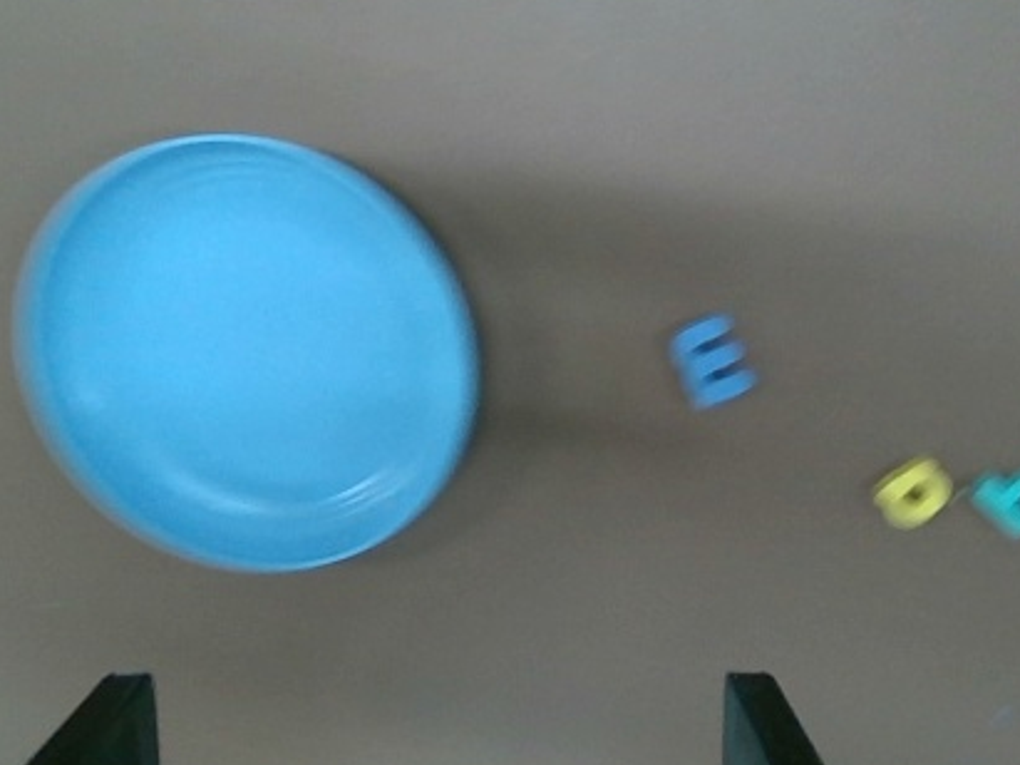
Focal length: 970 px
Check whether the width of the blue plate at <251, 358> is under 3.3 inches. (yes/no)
No.
